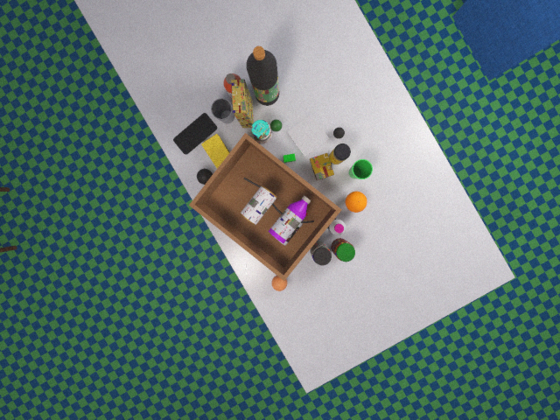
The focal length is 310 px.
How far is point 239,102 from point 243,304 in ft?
4.623

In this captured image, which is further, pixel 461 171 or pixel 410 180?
pixel 461 171

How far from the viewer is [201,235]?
1965 millimetres

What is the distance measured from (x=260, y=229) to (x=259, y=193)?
0.168 metres

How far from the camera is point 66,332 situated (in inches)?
79.21

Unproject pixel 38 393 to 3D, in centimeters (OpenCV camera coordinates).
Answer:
(-159.9, 121.2, 203.1)

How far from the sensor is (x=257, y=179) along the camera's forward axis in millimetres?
1116

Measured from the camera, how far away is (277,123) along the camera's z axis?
106.9 cm

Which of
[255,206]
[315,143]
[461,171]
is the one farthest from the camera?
[461,171]

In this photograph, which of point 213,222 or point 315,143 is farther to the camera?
point 315,143

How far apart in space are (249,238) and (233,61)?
642 mm

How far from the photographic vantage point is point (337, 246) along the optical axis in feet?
3.317

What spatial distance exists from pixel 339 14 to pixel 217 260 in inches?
58.03

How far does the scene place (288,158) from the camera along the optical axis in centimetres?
109.0

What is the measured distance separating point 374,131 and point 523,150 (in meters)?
1.403

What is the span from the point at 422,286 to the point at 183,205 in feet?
4.752

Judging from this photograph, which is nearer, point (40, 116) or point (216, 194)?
point (216, 194)

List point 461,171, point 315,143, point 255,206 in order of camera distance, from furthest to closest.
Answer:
point 461,171, point 315,143, point 255,206

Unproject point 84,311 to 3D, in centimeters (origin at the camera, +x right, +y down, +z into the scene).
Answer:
(-127.5, 65.9, 200.4)

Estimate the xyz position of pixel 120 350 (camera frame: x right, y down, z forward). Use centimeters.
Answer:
(-104.2, 91.6, 200.5)

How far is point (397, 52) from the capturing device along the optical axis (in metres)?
1.892

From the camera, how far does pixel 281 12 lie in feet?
3.600

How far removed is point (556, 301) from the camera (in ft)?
6.274
